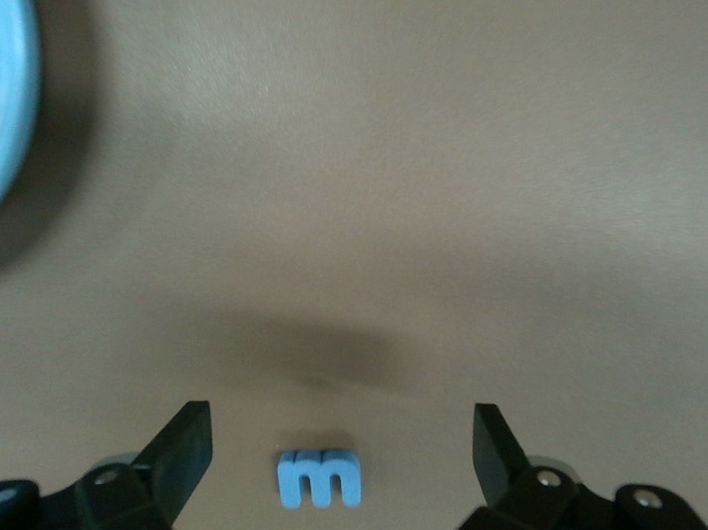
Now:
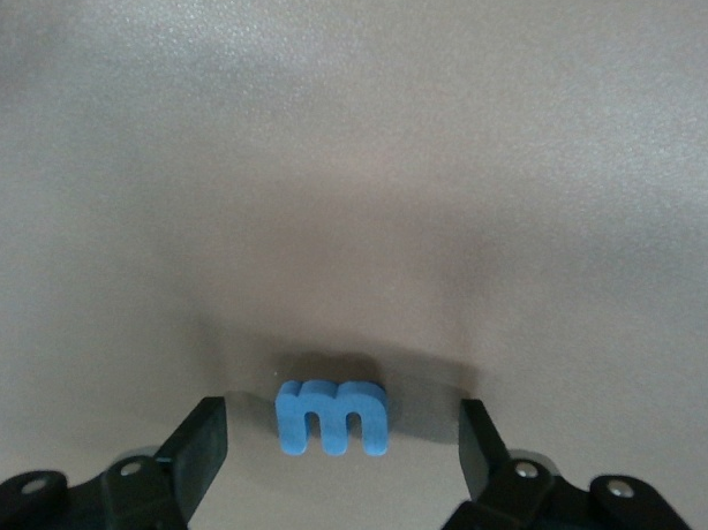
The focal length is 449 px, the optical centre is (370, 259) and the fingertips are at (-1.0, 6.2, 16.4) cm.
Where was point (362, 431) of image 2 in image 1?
[341, 488]
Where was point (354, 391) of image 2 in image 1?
[335, 457]
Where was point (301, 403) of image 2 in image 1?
[296, 468]
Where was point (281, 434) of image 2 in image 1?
[282, 493]
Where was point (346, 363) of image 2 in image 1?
[330, 436]
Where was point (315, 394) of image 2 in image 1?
[306, 461]
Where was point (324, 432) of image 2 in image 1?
[313, 490]
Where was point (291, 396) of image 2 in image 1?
[288, 463]
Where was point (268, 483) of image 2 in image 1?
out of view
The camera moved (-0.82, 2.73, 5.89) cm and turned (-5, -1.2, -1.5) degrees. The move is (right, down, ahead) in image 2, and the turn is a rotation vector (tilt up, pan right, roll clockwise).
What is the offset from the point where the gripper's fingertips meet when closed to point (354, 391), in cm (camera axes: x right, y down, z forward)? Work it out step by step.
Same point in image 1: (335, 457)
Lens distortion: small, but the parallax is too slight for a reliable depth
Estimated depth ≈ 14.5 cm
Right of the camera = (x - centre x) * depth / focal length = (354 - 370) * 14.5 / 449 = -0.5 cm
Down from the camera = (y - centre y) * depth / focal length = (391 - 259) * 14.5 / 449 = 4.3 cm
Offset = (right, down, depth) - fingertips = (-0.5, 4.3, 14.5) - (-1.0, 6.2, 16.4) = (0.5, -1.9, -1.9) cm
Between the fingers? no
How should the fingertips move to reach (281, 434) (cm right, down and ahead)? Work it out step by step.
Same point in image 1: (282, 493)
Lens distortion: small
With the camera's turn undone = (282, 493) rotated by (5, 1.2, 1.5) degrees = (290, 442)
Disparity in x = 290 - 281 = 9 px, too small to triangulate
Estimated depth ≈ 14.8 cm
Right of the camera = (x - centre x) * depth / focal length = (281 - 370) * 14.8 / 449 = -2.9 cm
Down from the camera = (y - centre y) * depth / focal length = (434 - 259) * 14.8 / 449 = 5.8 cm
Offset = (right, down, depth) - fingertips = (-2.9, 5.8, 14.8) - (-1.0, 6.2, 16.4) = (-1.9, -0.4, -1.6) cm
Between the fingers? yes
